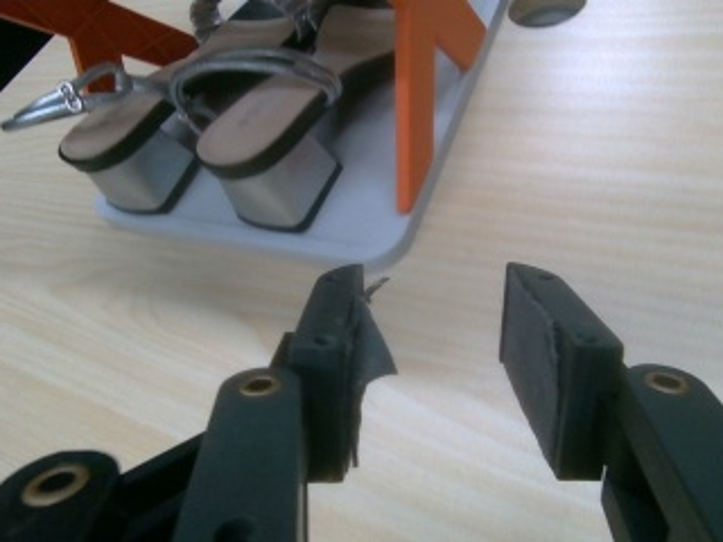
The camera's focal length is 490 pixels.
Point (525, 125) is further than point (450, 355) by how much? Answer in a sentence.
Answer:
That's about 5.0 centimeters.
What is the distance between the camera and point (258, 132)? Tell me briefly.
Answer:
23.5 centimeters.
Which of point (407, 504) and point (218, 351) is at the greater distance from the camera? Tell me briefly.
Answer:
point (218, 351)
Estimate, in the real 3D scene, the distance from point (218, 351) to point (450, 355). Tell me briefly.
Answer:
Looks like 12.4 centimeters.
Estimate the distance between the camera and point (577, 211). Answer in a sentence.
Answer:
It's about 22.2 centimeters away.
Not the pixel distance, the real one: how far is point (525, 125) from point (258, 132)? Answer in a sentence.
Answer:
They're about 14.0 centimeters apart.
